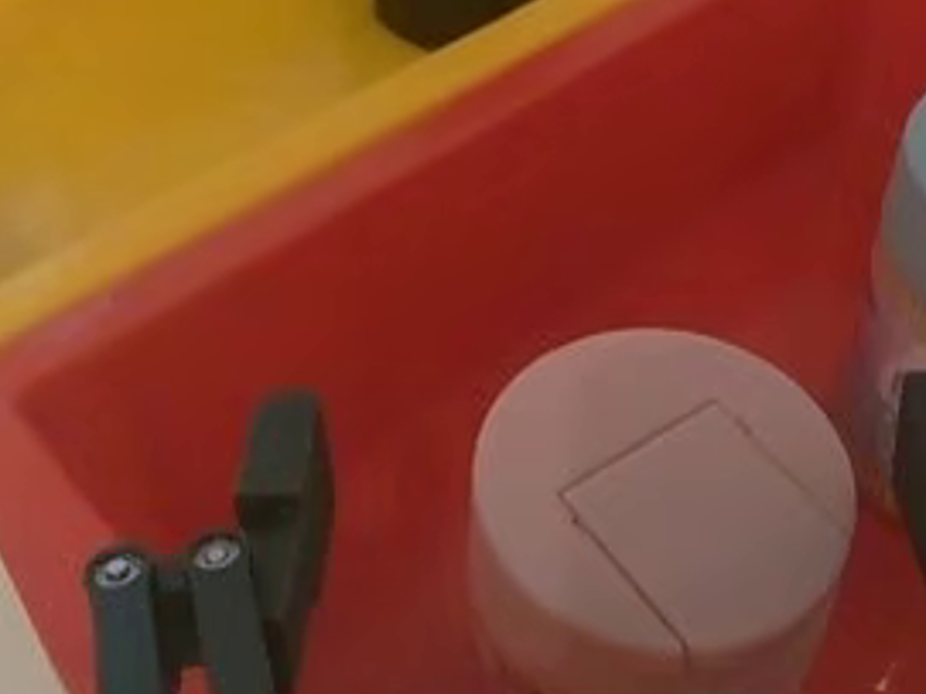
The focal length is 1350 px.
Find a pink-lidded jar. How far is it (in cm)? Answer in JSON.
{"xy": [661, 507], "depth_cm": 16.0}
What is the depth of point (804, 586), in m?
0.153
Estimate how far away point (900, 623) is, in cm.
24.5
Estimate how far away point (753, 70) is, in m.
0.296
